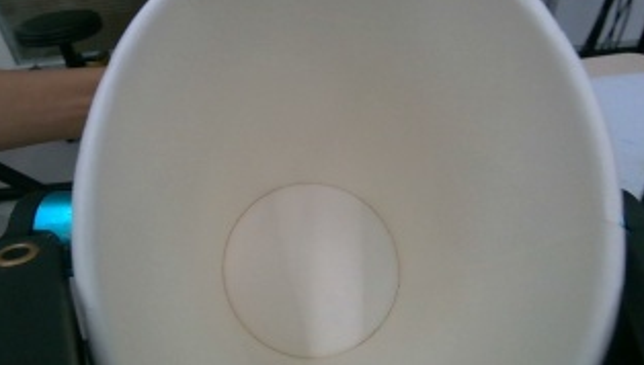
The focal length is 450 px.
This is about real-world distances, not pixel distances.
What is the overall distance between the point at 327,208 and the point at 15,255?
8.3cm

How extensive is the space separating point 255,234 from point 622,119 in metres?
0.458

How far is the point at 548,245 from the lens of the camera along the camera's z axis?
80 millimetres

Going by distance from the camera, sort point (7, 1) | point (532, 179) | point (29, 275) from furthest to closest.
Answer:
point (7, 1) → point (532, 179) → point (29, 275)

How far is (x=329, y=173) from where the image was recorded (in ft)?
0.429

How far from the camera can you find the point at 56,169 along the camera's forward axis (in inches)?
66.03

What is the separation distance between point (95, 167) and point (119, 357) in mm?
29

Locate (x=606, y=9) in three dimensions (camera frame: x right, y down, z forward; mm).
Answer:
(691, -425, 1158)

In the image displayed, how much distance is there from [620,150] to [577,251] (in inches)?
16.00

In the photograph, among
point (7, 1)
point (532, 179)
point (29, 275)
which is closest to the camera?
point (29, 275)

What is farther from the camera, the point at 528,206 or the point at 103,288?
the point at 528,206

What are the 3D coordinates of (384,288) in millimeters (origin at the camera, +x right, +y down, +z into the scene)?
(17, 28, 122)

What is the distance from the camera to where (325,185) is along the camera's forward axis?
0.135m

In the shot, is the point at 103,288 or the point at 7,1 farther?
the point at 7,1

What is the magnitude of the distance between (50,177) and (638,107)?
179.4 cm

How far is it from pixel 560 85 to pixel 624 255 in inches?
1.13

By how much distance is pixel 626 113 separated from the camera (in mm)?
466

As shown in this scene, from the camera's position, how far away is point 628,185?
37.6cm

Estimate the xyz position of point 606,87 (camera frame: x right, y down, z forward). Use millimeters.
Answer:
(307, -104, 514)

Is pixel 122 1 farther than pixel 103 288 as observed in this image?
Yes

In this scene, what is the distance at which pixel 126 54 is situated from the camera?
0.238 feet

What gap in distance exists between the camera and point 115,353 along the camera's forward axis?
6.1cm

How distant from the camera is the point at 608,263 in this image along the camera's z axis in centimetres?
7.0
